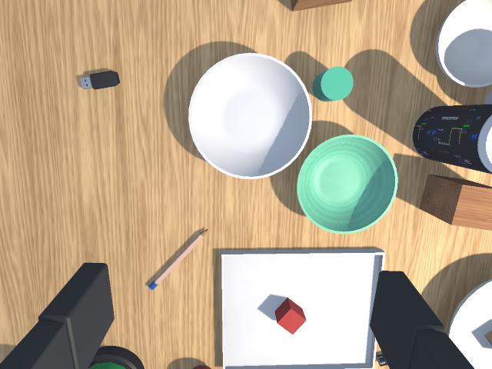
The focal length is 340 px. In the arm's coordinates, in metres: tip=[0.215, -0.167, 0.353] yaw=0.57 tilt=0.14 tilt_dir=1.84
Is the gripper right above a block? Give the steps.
Block: at (290, 316)
Going straight down, the gripper lands at: (235, 160)
Error right in the image ≈ 0.073 m
Error up in the image ≈ -0.195 m
Image right, in the arm's axes = (cos(yaw), sin(yaw)) = (cos(0.57), sin(0.57)) = (0.842, 0.540)
Image up, in the arm's axes = (-sin(yaw), cos(yaw)) = (-0.540, 0.842)
Move = error right * image right + error up * image up = 0.073 * (0.842, 0.540) + (-0.195) * (-0.540, 0.842) = (0.167, -0.125) m
New position = tip + move = (0.215, -0.167) + (0.167, -0.125) = (0.382, -0.292) m
Distance to move = sqrt(0.167^2 + (-0.125)^2) = 0.209 m
Lined up (within 0.02 m)? 0.209 >= 0.02, so no
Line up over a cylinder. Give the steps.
Cylinder: at (333, 84)
Going straight down, the gripper lands at: (235, 160)
Error right in the image ≈ 0.102 m
Error up in the image ≈ 0.088 m
Image right, in the arm's axes = (cos(yaw), sin(yaw)) = (cos(0.57), sin(0.57)) = (0.842, 0.540)
Image up, in the arm's axes = (-sin(yaw), cos(yaw)) = (-0.540, 0.842)
Move = error right * image right + error up * image up = 0.102 * (0.842, 0.540) + 0.088 * (-0.540, 0.842) = (0.038, 0.129) m
New position = tip + move = (0.215, -0.167) + (0.038, 0.129) = (0.253, -0.038) m
Distance to move = sqrt(0.038^2 + 0.129^2) = 0.134 m
Lined up before the move (within 0.02 m)? 0.134 >= 0.02, so no
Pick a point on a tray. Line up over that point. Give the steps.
Tray: at (321, 297)
Going straight down, the gripper lands at: (235, 160)
Error right in the image ≈ 0.120 m
Error up in the image ≈ -0.184 m
Image right, in the arm's axes = (cos(yaw), sin(yaw)) = (cos(0.57), sin(0.57)) = (0.842, 0.540)
Image up, in the arm's axes = (-sin(yaw), cos(yaw)) = (-0.540, 0.842)
Move = error right * image right + error up * image up = 0.120 * (0.842, 0.540) + (-0.184) * (-0.540, 0.842) = (0.200, -0.090) m
New position = tip + move = (0.215, -0.167) + (0.200, -0.090) = (0.415, -0.257) m
Distance to move = sqrt(0.200^2 + (-0.090)^2) = 0.219 m
Lined up before the move (within 0.02 m)? 0.219 >= 0.02, so no
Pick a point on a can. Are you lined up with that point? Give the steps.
Can: at (456, 136)
Going straight down, the gripper lands at: (235, 160)
Error right in the image ≈ 0.215 m
Error up in the image ≈ 0.038 m
Image right, in the arm's axes = (cos(yaw), sin(yaw)) = (cos(0.57), sin(0.57)) = (0.842, 0.540)
Image up, in the arm's axes = (-sin(yaw), cos(yaw)) = (-0.540, 0.842)
Move = error right * image right + error up * image up = 0.215 * (0.842, 0.540) + 0.038 * (-0.540, 0.842) = (0.161, 0.148) m
New position = tip + move = (0.215, -0.167) + (0.161, 0.148) = (0.376, -0.019) m
Distance to move = sqrt(0.161^2 + 0.148^2) = 0.219 m
Lined up (within 0.02 m)? 0.219 >= 0.02, so no
